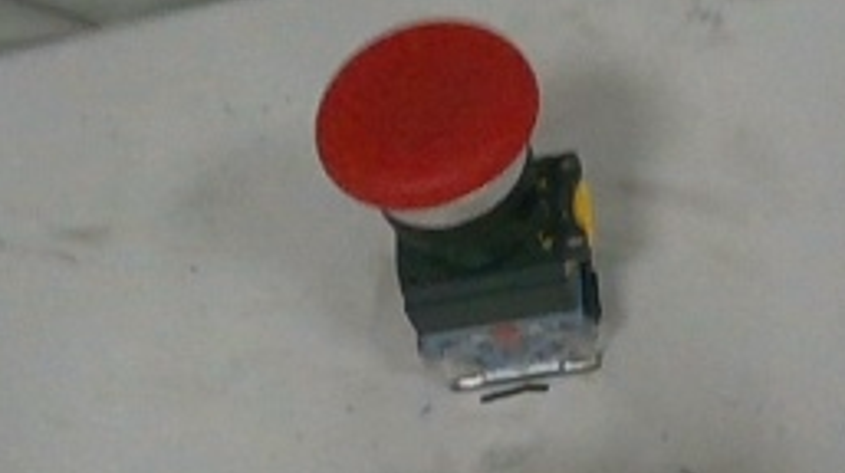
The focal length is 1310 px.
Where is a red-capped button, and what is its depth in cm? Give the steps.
Pixel: (432, 110)
Edge pixels: (323, 165), (526, 64)
Apparent size = √((526 - 323)² + (165 - 64)²) = 227 px
True size ≈ 3.8 cm
Depth = focal length × true size / apparent size = 1310 × 3.8 / 227 = 21.9 cm
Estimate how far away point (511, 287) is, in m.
0.244
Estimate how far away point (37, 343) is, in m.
0.307
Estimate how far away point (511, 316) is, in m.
0.252
